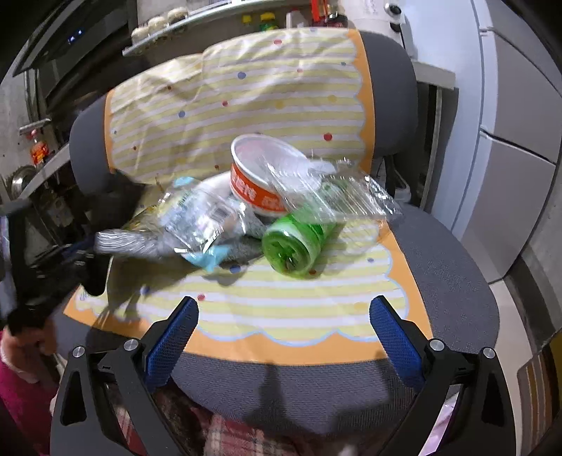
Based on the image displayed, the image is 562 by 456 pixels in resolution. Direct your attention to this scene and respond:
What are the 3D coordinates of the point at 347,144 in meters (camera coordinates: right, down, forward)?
(0.116, -0.172, 0.356)

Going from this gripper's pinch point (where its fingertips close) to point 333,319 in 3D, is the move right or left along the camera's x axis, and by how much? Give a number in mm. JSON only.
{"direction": "right", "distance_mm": 52}

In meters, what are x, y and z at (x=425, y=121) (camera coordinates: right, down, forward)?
(0.393, -0.325, 0.437)

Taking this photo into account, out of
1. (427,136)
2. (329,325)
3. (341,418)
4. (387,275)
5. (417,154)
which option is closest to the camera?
(341,418)

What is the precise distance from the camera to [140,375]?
50 millimetres

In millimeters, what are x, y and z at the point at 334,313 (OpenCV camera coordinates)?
(56, 81, 221)

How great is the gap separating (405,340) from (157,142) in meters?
0.50

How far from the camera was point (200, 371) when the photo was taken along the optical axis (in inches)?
6.99

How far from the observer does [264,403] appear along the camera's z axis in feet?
0.51

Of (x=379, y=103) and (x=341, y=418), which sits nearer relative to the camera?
(x=341, y=418)

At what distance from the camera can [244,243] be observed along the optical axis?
28.1 cm

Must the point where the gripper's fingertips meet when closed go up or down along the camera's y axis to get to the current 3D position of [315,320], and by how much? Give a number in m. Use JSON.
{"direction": "down", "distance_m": 0.050}

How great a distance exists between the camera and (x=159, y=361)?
6.3 cm

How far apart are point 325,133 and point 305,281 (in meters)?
0.26

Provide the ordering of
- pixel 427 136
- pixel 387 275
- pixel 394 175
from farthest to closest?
pixel 427 136 → pixel 394 175 → pixel 387 275

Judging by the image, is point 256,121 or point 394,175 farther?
point 394,175

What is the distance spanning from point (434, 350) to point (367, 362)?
0.14 meters

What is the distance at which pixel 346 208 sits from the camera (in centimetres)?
30.4

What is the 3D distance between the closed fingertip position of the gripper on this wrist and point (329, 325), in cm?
10.9

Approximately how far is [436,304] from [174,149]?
0.51m

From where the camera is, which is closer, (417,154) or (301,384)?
(301,384)

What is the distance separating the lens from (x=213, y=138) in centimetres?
35.8

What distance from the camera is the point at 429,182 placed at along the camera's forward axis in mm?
518

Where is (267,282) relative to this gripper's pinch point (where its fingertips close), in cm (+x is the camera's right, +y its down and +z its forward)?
(-2.0, 1.7, 13.7)

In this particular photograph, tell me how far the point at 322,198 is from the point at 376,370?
0.719ft

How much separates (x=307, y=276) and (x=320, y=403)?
154 millimetres

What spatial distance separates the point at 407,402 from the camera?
132 millimetres
